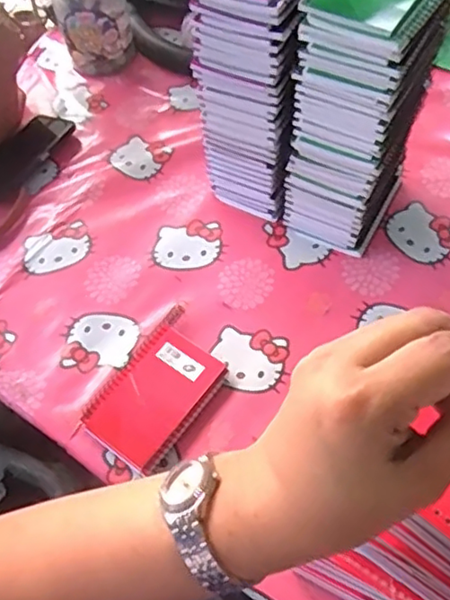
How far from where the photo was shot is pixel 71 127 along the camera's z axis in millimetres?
823

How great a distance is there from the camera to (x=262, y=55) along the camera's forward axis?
1.797 feet

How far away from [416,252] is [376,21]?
29.0cm

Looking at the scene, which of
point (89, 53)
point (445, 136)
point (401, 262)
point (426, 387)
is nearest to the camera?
point (426, 387)

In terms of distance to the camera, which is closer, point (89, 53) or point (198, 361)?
point (198, 361)

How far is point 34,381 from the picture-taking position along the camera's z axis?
25.32 inches

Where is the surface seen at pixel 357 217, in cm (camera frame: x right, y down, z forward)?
(14.1, -8.8, 65.5)

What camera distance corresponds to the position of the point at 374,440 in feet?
0.71

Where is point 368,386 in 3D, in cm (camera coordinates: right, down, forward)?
(5.0, 3.0, 21.5)

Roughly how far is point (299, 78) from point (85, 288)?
1.086ft

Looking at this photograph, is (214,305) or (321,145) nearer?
(321,145)

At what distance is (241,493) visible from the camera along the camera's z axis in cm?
26.2

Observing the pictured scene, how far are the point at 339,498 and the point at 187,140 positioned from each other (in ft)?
2.14

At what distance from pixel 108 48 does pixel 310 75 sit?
44.6 centimetres

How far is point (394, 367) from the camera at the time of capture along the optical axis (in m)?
0.22

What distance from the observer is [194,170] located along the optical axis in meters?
0.79

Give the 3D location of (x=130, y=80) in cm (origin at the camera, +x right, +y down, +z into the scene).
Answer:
(-14.4, -33.6, 92.1)

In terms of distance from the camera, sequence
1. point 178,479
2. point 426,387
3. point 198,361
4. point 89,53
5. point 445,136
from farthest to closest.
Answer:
point 89,53 > point 445,136 > point 198,361 > point 178,479 > point 426,387

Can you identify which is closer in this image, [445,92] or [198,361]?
[198,361]

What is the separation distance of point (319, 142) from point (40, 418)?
39.4cm

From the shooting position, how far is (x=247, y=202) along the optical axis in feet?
2.43

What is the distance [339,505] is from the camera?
0.772ft

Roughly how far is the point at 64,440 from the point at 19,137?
0.45 meters
